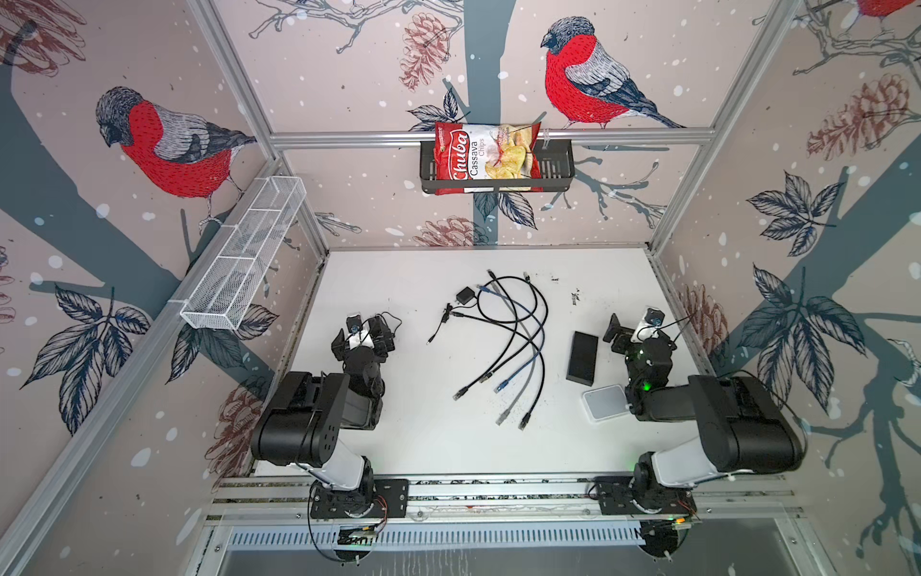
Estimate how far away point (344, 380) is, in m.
0.521
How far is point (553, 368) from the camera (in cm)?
94.3
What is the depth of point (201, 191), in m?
0.750
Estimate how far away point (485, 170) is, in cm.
91.1
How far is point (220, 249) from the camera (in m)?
0.740
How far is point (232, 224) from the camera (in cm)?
78.8
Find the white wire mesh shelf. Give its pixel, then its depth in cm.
(223, 292), 72.4 cm
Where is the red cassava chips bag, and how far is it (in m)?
(462, 151), 0.908 m
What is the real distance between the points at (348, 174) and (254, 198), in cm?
29.7
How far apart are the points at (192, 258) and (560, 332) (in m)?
0.906
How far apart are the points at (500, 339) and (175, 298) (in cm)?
73.9
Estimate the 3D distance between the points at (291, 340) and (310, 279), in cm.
24.2
